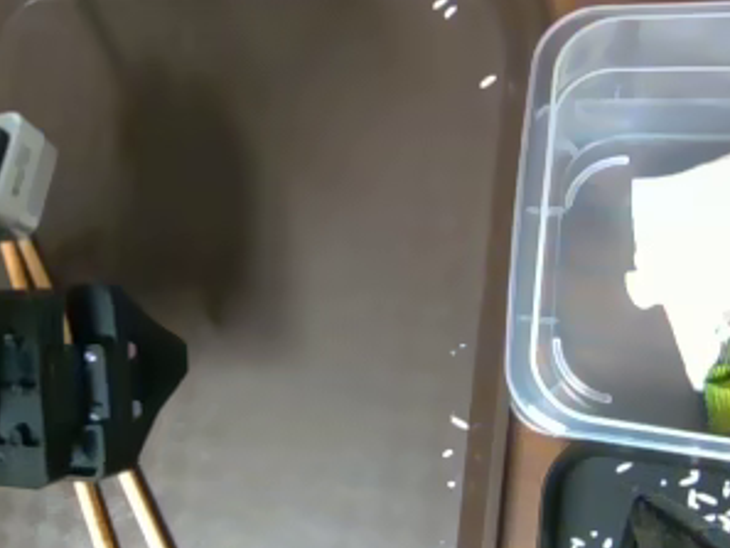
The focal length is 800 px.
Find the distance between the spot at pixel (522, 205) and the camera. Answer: ~0.346 m
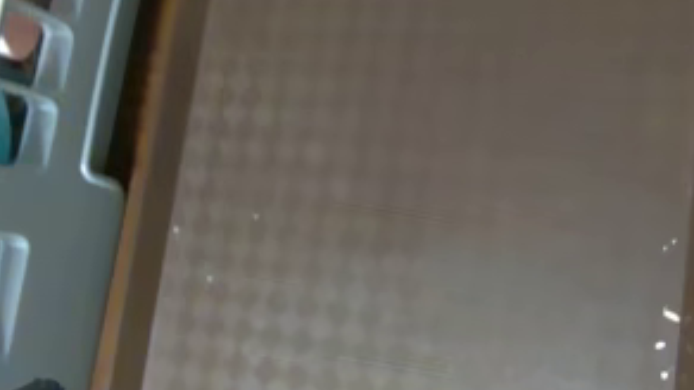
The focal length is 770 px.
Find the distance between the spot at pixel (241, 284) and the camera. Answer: ~0.414 m
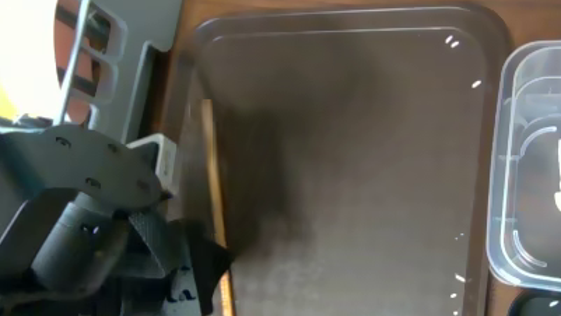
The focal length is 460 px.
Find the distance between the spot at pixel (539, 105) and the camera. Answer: ~0.310 m
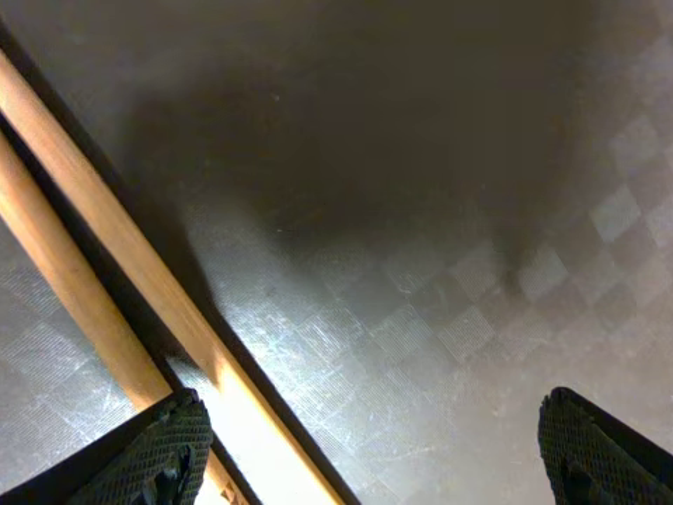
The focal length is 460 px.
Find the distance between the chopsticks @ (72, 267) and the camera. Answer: ~0.094 m
